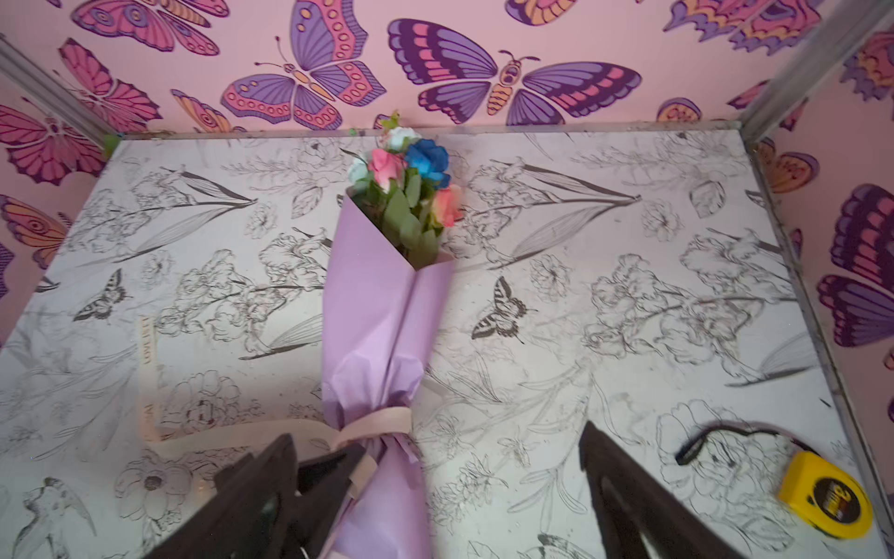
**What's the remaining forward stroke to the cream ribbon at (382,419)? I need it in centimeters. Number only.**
17

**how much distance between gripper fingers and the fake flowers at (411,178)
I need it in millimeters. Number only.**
357

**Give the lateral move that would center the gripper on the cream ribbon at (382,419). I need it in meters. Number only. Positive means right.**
-0.06

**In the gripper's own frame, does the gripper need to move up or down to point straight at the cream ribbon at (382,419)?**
down

